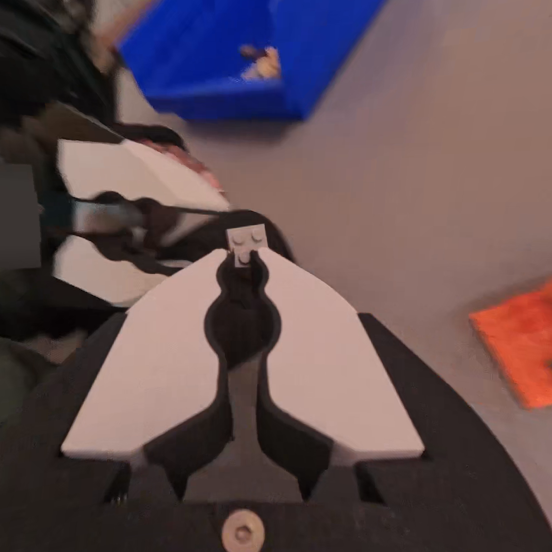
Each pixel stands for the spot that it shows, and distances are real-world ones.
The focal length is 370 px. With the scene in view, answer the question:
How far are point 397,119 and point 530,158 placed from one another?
99mm

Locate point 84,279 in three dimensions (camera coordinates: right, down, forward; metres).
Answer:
(-0.097, 0.002, 0.175)

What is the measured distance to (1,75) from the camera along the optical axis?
962 mm

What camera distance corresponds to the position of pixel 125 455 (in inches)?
2.38

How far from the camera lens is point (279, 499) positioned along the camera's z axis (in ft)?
0.614

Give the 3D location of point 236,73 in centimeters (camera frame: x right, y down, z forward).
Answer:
(-5.5, -25.8, 46.4)

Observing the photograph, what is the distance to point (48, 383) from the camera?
71 millimetres

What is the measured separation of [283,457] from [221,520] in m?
0.025

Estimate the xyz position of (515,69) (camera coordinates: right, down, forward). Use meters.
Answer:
(0.165, -0.145, 0.275)

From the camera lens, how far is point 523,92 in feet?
0.860

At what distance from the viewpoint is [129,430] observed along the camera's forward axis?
0.211 feet

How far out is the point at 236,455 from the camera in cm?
20.7

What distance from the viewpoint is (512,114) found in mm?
256

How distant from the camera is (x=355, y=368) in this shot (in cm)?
8.1
